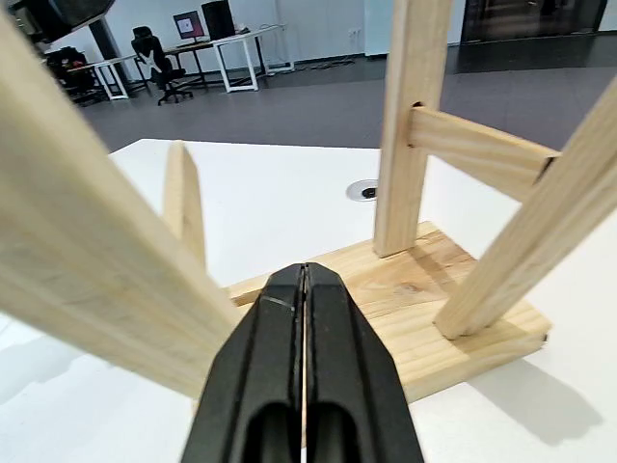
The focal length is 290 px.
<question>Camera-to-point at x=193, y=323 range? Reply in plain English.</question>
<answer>The camera is separated from the point at x=193, y=323 by 4.2 inches.</answer>
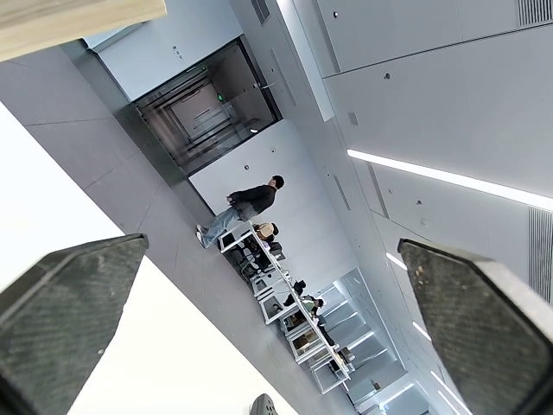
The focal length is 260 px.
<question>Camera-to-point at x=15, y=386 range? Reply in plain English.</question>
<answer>The camera is separated from the point at x=15, y=386 by 1.8 inches.</answer>
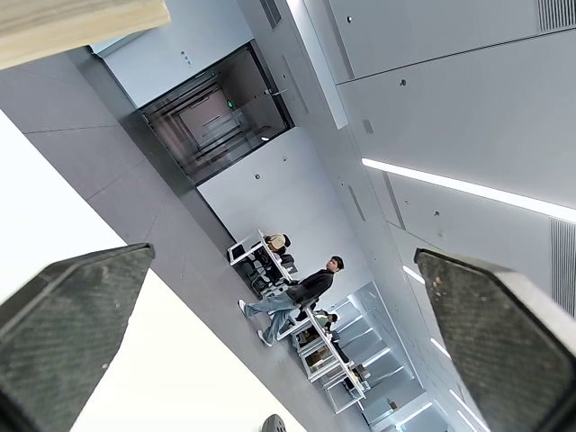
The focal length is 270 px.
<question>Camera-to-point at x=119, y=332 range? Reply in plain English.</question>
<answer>The camera is separated from the point at x=119, y=332 by 3.1 inches.</answer>
